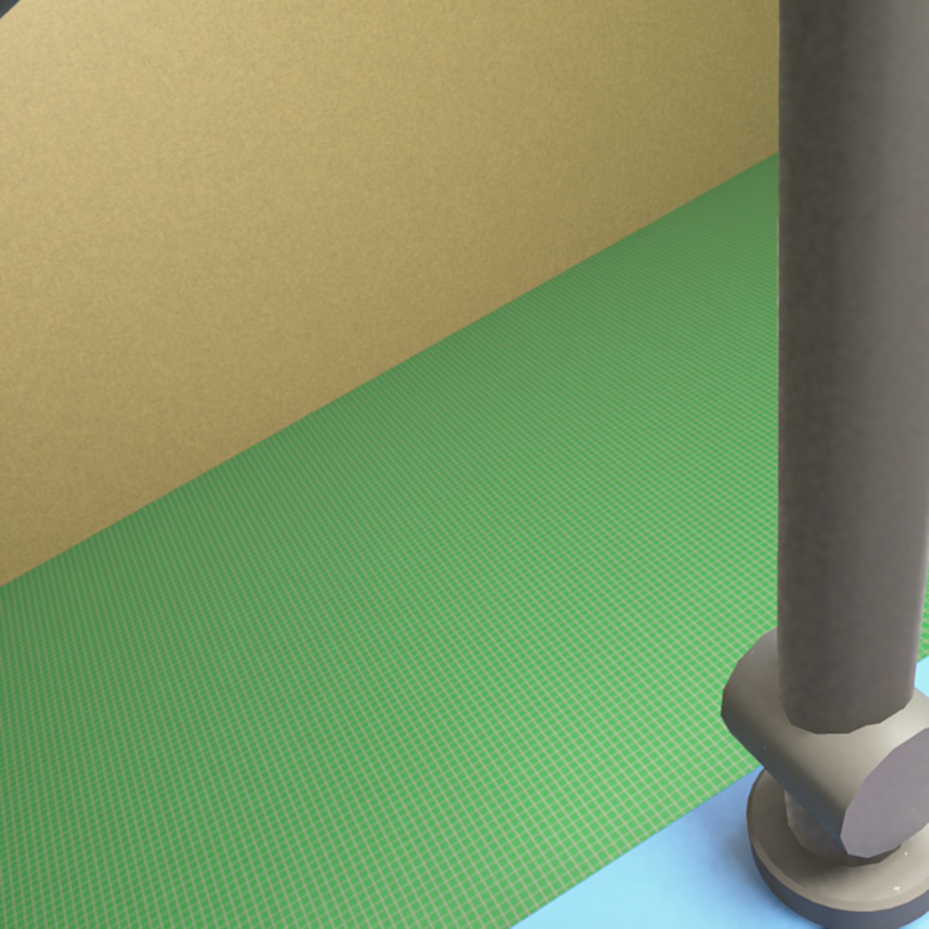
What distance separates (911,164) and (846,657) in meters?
0.262

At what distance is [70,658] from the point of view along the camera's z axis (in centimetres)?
241.9

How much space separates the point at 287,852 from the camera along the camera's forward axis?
183.0 centimetres

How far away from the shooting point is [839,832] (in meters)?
0.564

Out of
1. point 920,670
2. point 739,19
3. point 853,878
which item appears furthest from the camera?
point 739,19

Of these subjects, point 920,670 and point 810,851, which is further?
point 920,670

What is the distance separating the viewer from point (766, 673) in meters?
0.613

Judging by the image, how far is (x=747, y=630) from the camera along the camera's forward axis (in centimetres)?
195.2

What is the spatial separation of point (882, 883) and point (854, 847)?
0.243 ft

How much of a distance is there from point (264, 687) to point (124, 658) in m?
0.413

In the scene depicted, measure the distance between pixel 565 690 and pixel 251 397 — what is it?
1389 millimetres

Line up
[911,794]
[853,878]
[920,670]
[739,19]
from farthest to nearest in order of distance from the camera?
[739,19] → [920,670] → [853,878] → [911,794]

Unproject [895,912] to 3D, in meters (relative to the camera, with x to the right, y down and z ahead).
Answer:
(0.264, 0.274, 0.622)

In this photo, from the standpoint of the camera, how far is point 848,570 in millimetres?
500

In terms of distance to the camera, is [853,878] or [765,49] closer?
[853,878]

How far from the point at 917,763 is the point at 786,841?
13.5 cm

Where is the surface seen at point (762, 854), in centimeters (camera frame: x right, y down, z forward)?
(19.4, 25.4, 66.3)

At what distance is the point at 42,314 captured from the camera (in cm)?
250.9

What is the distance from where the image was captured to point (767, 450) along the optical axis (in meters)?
2.350

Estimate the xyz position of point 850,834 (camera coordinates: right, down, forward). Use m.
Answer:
(0.216, 0.207, 0.568)

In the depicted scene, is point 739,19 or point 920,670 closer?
point 920,670

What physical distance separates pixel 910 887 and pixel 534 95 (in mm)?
2724

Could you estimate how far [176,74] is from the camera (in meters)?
2.450
